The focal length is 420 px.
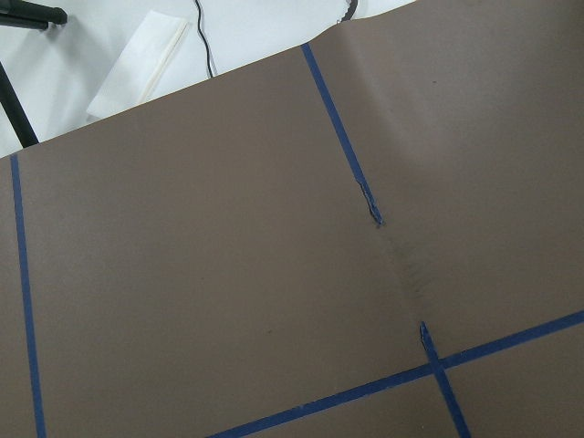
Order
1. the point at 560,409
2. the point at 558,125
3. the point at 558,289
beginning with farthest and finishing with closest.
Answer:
the point at 558,125 > the point at 558,289 > the point at 560,409

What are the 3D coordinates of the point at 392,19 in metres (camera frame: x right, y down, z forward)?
(0.123, -0.248, 0.521)

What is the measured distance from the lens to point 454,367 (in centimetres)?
39.8

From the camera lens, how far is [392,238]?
0.443 m

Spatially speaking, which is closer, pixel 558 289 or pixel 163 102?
pixel 558 289

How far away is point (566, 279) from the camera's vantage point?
404mm

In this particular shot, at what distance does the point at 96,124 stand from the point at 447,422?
0.526 meters

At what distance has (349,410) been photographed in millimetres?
402

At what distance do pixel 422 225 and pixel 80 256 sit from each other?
15.26 inches

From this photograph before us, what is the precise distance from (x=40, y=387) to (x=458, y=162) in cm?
51.2

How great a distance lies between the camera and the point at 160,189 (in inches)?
19.87

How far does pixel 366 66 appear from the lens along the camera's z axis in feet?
1.664

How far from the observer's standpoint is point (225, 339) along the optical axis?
0.440m

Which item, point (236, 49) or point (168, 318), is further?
point (236, 49)

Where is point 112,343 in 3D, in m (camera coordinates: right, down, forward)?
(-0.194, 0.132, 0.459)

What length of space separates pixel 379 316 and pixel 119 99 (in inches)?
21.04

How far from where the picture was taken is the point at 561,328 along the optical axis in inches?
15.45

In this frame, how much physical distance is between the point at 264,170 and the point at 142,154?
157mm

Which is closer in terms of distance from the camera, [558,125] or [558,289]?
[558,289]

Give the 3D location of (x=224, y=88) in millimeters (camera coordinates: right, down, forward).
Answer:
(-86, -167, 532)

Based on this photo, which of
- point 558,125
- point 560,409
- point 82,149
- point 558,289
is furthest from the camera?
point 82,149

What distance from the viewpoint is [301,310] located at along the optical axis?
43.6 cm

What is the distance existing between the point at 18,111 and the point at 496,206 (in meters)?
0.657
